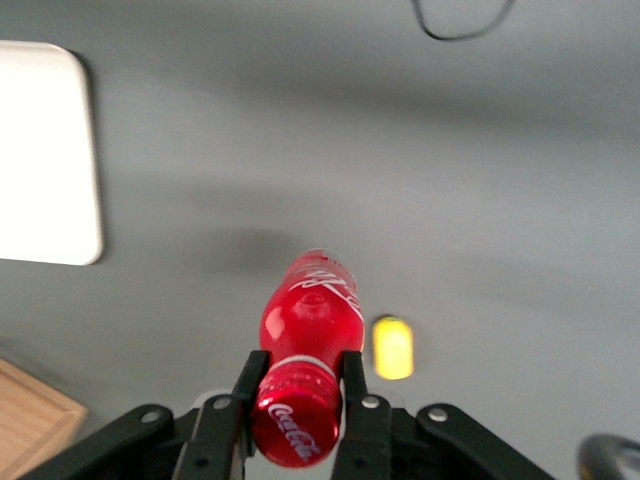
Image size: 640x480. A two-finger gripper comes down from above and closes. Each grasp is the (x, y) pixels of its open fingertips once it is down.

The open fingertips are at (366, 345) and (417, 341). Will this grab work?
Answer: Yes

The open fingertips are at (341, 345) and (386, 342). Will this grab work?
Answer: No

